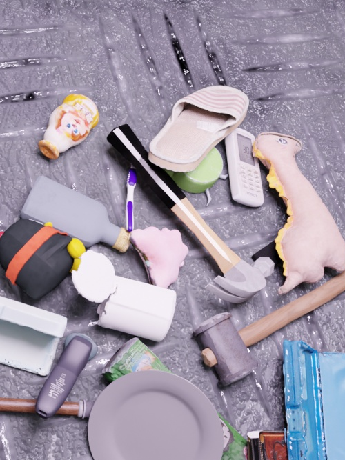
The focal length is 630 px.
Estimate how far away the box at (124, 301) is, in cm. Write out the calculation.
Endpoints: (71, 273), (171, 324)
Actual span ≈ 15.5 cm
Span in pixels = √((171 − 71)² + (324 − 273)²) = 112 px
Depth = focal length × actual span / span in pixels = 630 × 15.5 / 112 = 87.2 cm
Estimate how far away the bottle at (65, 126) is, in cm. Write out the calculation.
Endpoints: (91, 99), (44, 156)
Actual span ≈ 11.3 cm
Span in pixels = √((91 − 44)² + (156 − 99)²) = 74 px
Depth = focal length × actual span / span in pixels = 630 × 11.3 / 74 = 96.2 cm
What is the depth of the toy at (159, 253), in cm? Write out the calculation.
Endpoints: (164, 227), (164, 287)
Actual span ≈ 9.0 cm
Span in pixels = 287 − 227 = 60 px
Depth = focal length × actual span / span in pixels = 630 × 9.0 / 60 = 94.5 cm
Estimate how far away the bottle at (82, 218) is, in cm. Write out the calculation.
Endpoints: (28, 196), (130, 243)
Actual span ≈ 16.5 cm
Span in pixels = √((130 − 28)² + (243 − 196)²) = 112 px
Depth = focal length × actual span / span in pixels = 630 × 16.5 / 112 = 92.8 cm
